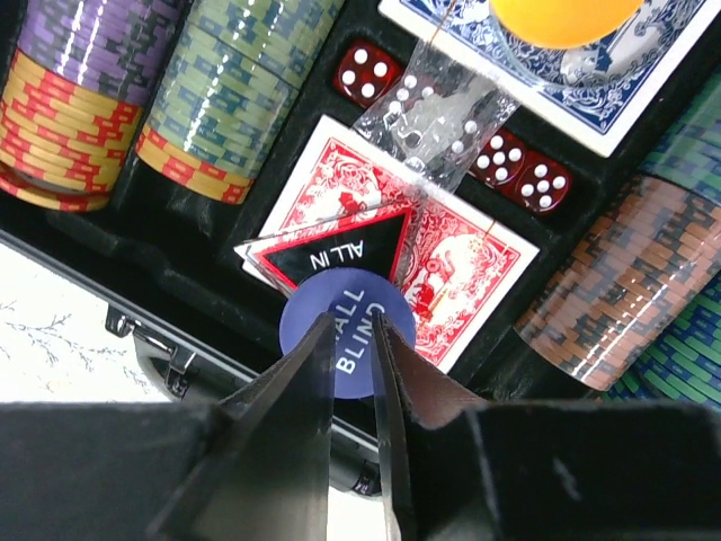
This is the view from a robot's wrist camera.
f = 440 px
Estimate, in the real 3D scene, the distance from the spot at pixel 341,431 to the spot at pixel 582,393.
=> Estimated: 97 millimeters.
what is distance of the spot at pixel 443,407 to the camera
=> The depth is 72 millimeters.
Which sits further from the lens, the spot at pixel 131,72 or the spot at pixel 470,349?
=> The spot at pixel 470,349 is further away.
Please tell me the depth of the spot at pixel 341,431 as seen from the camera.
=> I'd say 157 millimeters.
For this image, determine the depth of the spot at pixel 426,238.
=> Estimated at 159 millimeters.
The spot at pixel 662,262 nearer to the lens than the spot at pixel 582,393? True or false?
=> True
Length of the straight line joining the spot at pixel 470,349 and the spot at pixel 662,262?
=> That's roughly 71 millimeters.
